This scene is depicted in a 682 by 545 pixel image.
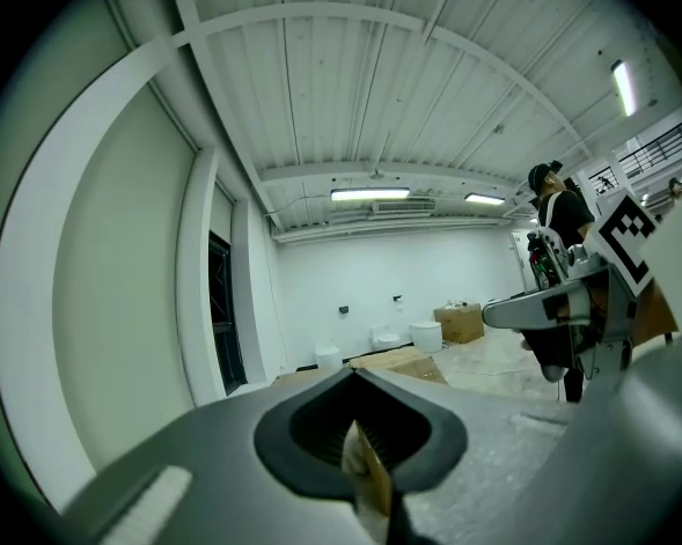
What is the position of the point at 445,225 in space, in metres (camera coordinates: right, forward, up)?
(2.311, 3.489, 1.090)

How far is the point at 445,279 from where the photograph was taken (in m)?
3.338

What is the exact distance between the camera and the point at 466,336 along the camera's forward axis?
2.428m

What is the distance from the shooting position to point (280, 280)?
9.978 ft

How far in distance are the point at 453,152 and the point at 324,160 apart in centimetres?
177.7

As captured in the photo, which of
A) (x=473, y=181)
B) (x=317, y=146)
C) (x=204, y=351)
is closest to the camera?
(x=204, y=351)

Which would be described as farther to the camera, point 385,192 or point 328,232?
point 328,232

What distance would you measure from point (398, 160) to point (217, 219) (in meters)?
2.304

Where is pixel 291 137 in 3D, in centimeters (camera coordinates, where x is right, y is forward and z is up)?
(-53.7, 158.4, 143.8)

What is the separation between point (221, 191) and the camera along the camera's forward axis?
5.406ft

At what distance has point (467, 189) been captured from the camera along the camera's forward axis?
105.90 inches

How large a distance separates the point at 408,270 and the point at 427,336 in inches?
52.71

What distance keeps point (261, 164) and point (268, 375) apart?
2.382 m

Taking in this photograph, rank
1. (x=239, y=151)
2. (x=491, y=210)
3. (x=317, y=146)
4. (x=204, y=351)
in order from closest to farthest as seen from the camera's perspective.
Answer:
(x=204, y=351) → (x=239, y=151) → (x=317, y=146) → (x=491, y=210)

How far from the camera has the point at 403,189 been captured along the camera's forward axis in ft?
7.305

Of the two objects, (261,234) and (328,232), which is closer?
(261,234)

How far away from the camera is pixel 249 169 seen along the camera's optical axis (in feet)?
5.433

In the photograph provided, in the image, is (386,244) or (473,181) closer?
(473,181)

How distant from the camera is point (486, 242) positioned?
11.982 feet

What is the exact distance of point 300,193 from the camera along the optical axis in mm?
2491

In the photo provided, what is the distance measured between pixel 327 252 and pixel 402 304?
173.9 cm

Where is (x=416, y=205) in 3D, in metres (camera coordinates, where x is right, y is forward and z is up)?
(1.324, 2.864, 1.212)

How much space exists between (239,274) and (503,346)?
11.761 feet
